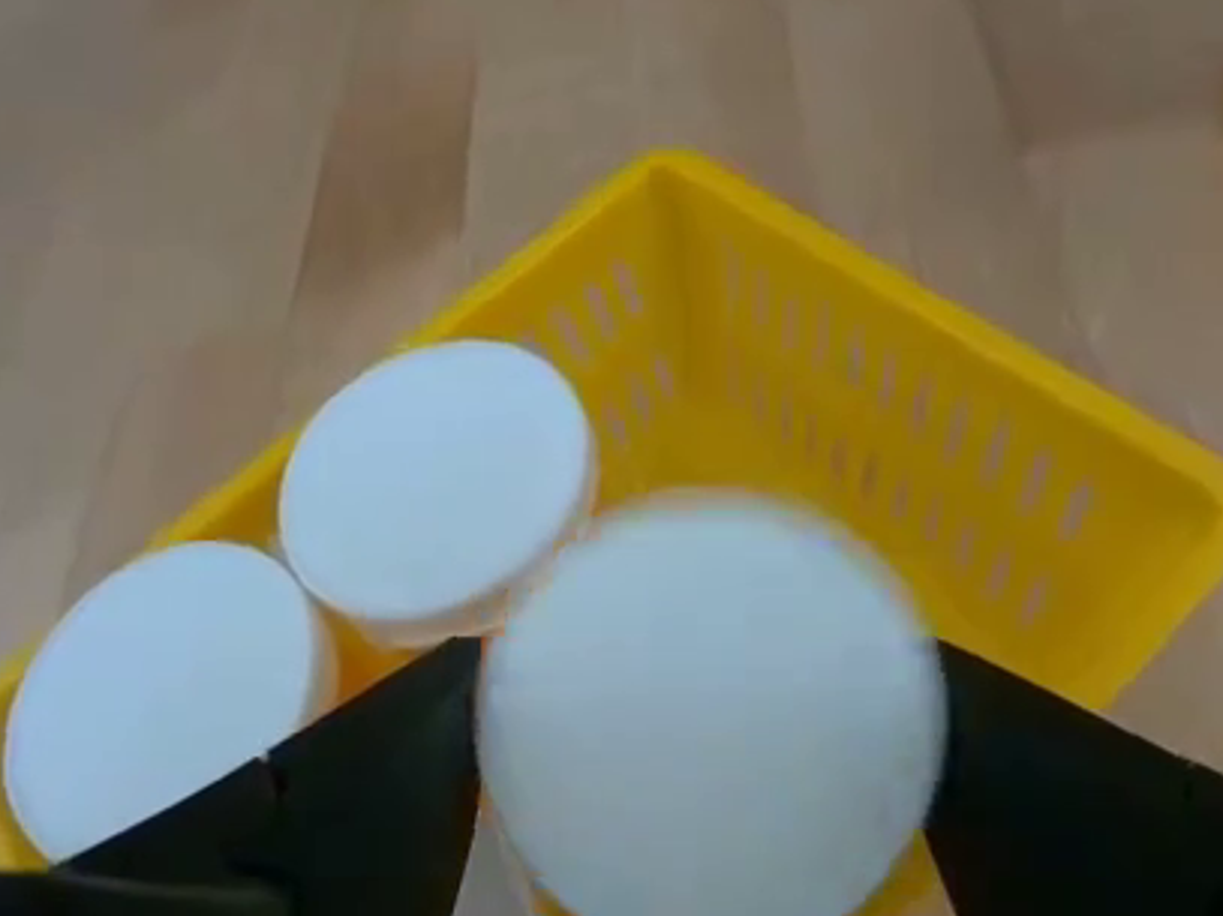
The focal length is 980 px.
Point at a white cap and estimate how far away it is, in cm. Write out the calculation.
Location: (175, 680)
Opposite edges: (5, 769), (304, 596)
Apparent size = √((304 - 5)² + (769 - 596)²) = 345 px
Physical size ≈ 4.2 cm
Depth = focal length · physical size / apparent size = 980 · 4.2 / 345 = 11.9 cm
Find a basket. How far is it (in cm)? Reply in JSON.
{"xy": [776, 373], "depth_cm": 17.7}
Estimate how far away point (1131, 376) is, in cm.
18.9
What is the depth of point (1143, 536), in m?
0.13
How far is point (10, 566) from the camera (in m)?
0.24
